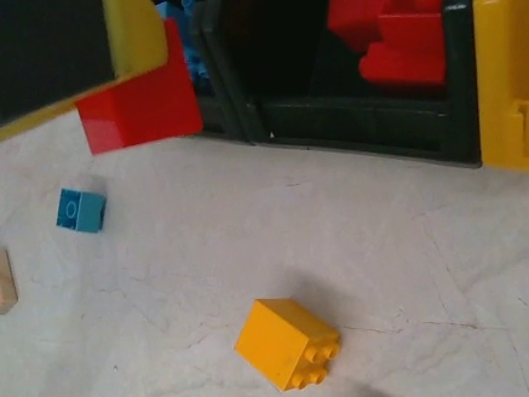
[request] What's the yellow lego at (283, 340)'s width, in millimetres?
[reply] 51 millimetres or so.
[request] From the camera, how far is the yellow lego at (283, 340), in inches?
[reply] Depth: 9.3 inches.
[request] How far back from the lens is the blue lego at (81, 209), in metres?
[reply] Maybe 0.366 metres.
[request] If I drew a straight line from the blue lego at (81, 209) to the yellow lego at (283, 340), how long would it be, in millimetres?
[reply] Straight line: 218 millimetres.
